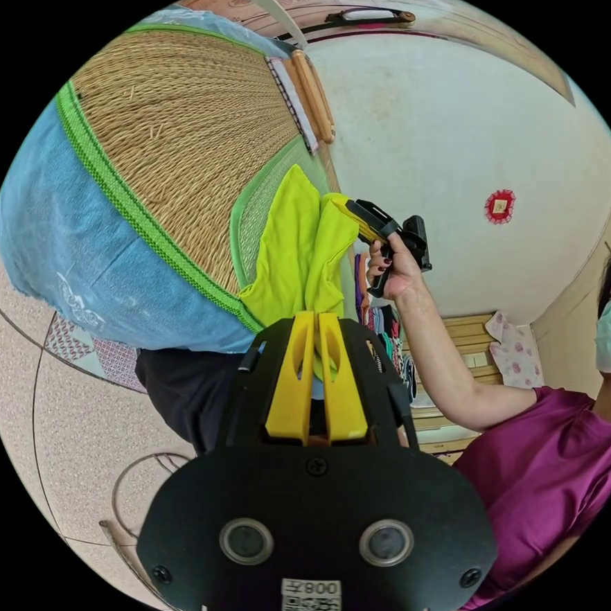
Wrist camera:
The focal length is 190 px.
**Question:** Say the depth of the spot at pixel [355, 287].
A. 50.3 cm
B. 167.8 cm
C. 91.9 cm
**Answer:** B. 167.8 cm

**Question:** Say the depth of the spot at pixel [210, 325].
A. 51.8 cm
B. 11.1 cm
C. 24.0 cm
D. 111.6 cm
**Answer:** C. 24.0 cm

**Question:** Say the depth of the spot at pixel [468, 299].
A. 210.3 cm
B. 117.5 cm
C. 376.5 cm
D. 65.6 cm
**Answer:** A. 210.3 cm

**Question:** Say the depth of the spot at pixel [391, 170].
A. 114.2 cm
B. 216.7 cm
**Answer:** A. 114.2 cm

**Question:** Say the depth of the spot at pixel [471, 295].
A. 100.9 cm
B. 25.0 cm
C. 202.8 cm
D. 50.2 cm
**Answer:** C. 202.8 cm

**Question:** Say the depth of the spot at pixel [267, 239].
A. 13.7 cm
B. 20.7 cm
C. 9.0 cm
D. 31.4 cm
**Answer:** D. 31.4 cm

